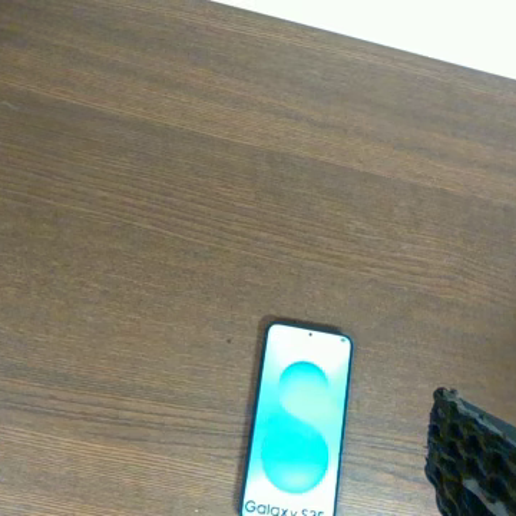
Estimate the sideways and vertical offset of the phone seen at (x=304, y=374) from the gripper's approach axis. Shift 78mm right and 184mm down.
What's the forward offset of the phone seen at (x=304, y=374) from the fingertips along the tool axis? It's 234mm.
